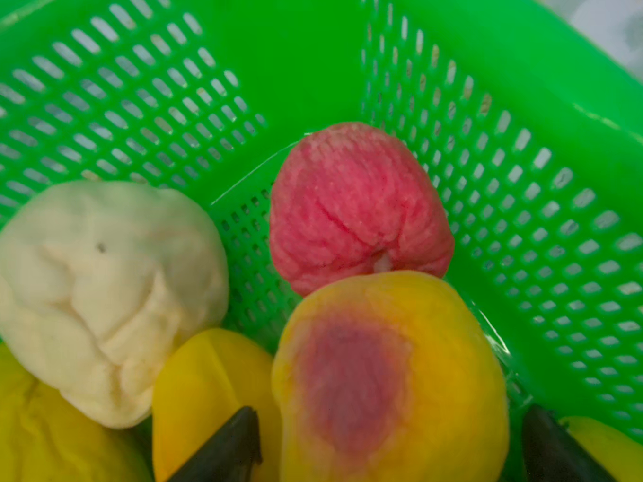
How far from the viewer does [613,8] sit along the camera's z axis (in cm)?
17.5

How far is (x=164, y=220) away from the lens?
0.132 metres

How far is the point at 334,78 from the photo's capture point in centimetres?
16.0

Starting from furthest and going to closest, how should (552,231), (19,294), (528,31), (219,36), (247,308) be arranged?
1. (247,308)
2. (219,36)
3. (19,294)
4. (552,231)
5. (528,31)

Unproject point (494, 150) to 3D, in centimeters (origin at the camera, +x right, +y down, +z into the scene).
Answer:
(6.0, -3.0, 10.2)

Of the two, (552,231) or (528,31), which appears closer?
(528,31)

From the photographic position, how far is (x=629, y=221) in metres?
0.071

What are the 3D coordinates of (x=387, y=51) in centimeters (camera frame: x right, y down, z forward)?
(2.8, -7.2, 12.7)

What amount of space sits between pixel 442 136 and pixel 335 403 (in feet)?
0.327

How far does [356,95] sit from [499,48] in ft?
0.295

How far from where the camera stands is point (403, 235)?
0.363 feet

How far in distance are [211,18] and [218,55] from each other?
0.54 inches

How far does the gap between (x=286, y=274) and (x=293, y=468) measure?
6.3 cm

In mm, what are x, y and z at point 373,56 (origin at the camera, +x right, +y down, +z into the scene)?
(24, -76, 138)

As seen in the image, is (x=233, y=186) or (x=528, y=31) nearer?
(x=528, y=31)

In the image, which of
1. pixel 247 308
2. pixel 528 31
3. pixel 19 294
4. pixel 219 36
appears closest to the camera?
pixel 528 31

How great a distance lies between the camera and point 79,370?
0.399 feet

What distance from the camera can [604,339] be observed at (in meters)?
0.101

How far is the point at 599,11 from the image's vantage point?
0.579 ft

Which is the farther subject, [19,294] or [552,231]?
[19,294]

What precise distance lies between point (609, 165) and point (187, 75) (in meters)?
0.162

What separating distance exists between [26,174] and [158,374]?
100 mm

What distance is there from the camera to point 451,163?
0.411ft
